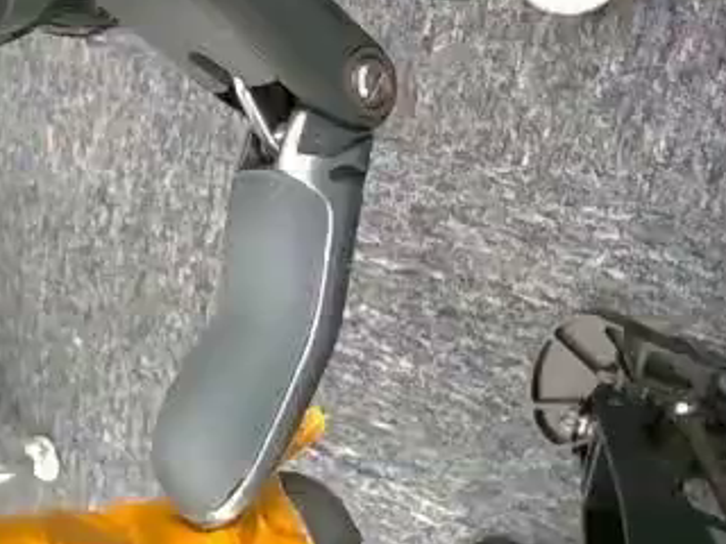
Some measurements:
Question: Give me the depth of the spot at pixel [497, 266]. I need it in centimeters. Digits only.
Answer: 64.1

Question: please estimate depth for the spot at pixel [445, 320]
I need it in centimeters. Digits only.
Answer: 67.2

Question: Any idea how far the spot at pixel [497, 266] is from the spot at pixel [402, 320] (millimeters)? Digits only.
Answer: 87

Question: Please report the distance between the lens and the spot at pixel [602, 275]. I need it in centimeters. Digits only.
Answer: 60.3

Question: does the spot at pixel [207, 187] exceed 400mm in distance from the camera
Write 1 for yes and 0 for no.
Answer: 1

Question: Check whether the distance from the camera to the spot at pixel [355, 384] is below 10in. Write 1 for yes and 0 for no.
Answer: 0

